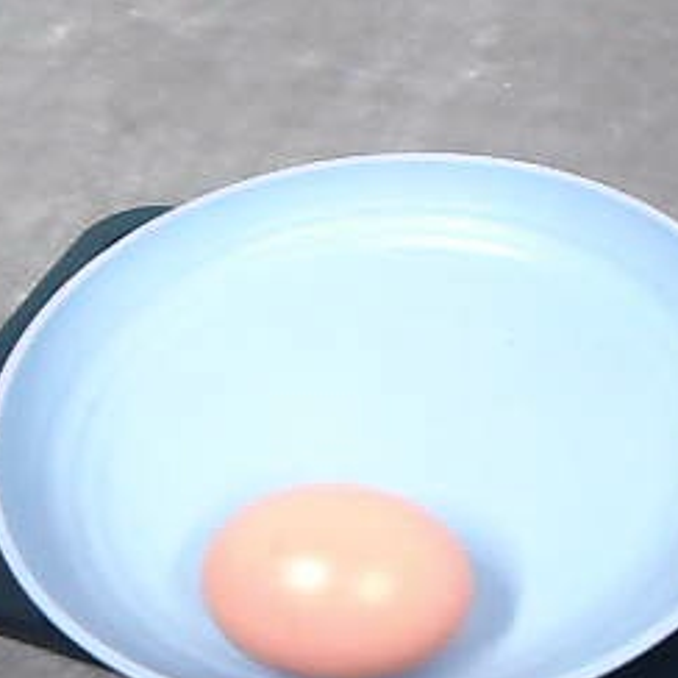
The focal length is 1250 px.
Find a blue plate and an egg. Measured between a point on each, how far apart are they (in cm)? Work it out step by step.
Blue plate: pixel (490, 340), depth ≈ 35.2 cm
Egg: pixel (334, 584), depth ≈ 25.5 cm
Gap in the image plane ≈ 7.2 cm
Depth gap = 35.2 − 25.5 = 9.7 cm
Distance = √(gap in the image plane² + depth gap²) = √(7.2² + 9.7²) = 12.1 cm
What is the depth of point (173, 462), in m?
0.33
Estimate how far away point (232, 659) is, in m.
0.28
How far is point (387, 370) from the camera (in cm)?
35.1
